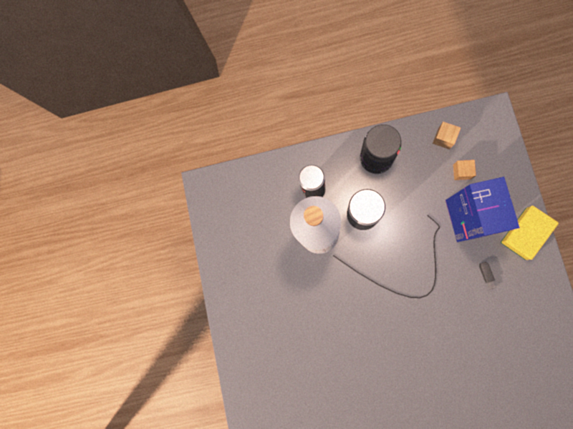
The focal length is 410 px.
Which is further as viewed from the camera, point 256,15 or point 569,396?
point 256,15

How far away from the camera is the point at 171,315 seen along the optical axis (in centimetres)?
185.4

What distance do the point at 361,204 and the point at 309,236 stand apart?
0.639 ft

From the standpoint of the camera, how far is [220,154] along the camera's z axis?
1936 millimetres

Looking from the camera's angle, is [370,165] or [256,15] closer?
[370,165]

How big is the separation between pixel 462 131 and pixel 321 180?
36.8cm

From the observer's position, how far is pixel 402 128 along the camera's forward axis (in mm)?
950

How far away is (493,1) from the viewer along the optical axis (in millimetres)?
1895

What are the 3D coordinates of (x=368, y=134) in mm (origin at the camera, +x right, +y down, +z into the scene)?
(164, -161, 827)

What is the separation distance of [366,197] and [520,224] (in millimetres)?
335

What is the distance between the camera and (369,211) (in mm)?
822

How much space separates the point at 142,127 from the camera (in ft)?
6.554

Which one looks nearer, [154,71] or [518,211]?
[518,211]

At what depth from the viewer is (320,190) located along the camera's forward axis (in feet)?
2.794

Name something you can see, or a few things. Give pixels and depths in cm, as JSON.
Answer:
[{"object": "sponge", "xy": [529, 233], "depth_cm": 85.9}, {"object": "can", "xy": [365, 209], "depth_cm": 82.3}, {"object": "plug", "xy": [487, 274], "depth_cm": 87.3}]

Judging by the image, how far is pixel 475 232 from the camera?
77.9 centimetres

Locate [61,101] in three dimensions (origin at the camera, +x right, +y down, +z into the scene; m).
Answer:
(-1.033, -0.519, 1.899)

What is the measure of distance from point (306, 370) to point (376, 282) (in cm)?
24.3
